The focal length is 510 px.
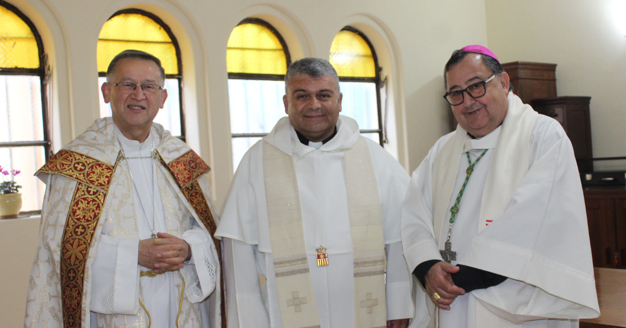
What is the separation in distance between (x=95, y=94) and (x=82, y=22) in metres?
0.70

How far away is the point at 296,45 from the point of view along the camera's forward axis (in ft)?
21.3

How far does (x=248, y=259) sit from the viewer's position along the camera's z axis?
8.43 feet

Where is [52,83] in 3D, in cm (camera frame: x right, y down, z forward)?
(-254, -78, 498)

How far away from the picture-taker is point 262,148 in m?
2.82

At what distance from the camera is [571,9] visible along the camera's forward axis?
7406 mm

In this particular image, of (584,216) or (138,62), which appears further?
(138,62)

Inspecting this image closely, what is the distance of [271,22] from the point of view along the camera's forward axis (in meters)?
6.40

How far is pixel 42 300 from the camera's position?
2326mm

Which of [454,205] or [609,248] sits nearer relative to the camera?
[454,205]

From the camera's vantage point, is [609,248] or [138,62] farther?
[609,248]

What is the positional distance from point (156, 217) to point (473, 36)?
22.6ft

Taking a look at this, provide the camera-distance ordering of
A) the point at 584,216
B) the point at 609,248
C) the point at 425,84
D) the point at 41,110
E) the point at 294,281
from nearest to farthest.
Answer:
1. the point at 584,216
2. the point at 294,281
3. the point at 41,110
4. the point at 609,248
5. the point at 425,84

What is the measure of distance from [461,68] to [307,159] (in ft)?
2.96

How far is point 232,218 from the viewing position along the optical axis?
8.43 ft

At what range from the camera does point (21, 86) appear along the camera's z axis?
4984mm

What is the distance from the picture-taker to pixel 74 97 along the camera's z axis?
4.86m

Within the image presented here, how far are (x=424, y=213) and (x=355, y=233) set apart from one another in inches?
14.4

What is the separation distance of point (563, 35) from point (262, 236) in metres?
6.72

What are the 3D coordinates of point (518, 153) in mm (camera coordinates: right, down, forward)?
(866, -42, 2150)

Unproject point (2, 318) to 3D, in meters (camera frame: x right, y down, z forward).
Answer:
(-2.70, 1.34, 4.44)

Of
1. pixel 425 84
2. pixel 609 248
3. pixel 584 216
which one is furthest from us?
pixel 425 84

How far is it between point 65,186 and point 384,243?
1.59 m
